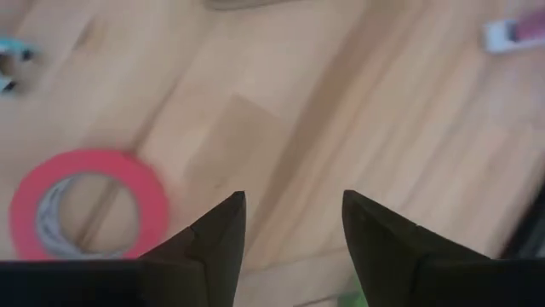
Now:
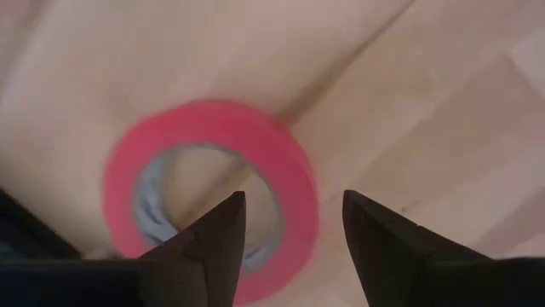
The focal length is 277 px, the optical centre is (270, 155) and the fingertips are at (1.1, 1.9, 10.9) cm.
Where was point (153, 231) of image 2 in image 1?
[54, 247]
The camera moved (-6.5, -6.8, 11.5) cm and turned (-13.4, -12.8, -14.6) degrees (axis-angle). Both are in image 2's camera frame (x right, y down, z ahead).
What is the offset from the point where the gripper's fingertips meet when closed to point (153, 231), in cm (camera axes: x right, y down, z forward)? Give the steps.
In image 1: (54, 247)
Lens distortion: small
Corrected for the turn = (54, 247) rotated by (13.4, 12.8, 14.6) degrees = (138, 132)
Parallax in y = 132 − 231 = -99 px
Pixels from centre = 132 − 155 = -23 px
Depth = (focal length × move down − pixels from centre × move ahead) ÷ parallax = (277 × (-6.8) − (-23) × 11.5) ÷ (-99) = (-1883.6 − (-264.5)) ÷ (-99) = -1619.1 ÷ (-99) = 16.4 cm
Right of the camera = (x − centre x) × depth ÷ focal length = (153 − 270) × 16.4 ÷ 277 = -6.9 cm
Down from the camera = (y − centre y) × depth ÷ focal length = (231 − 155) × 16.4 ÷ 277 = 4.5 cm
Offset = (right, down, depth) − fingertips = (-6.9, 4.5, 16.4) − (1.1, 1.9, 10.9) = (-8.0, 2.6, 5.5) cm
Is that point where the fingertips would close? no
